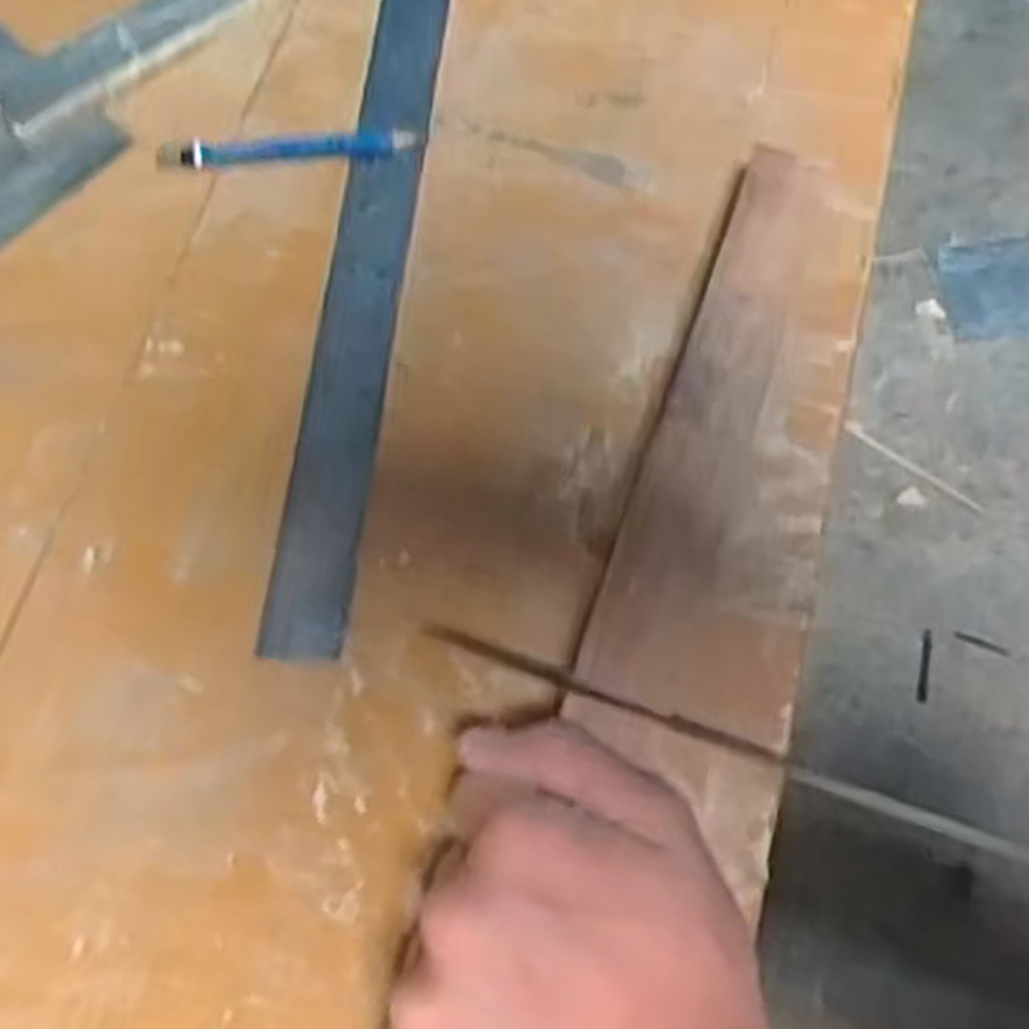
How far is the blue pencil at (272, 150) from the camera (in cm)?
47.2
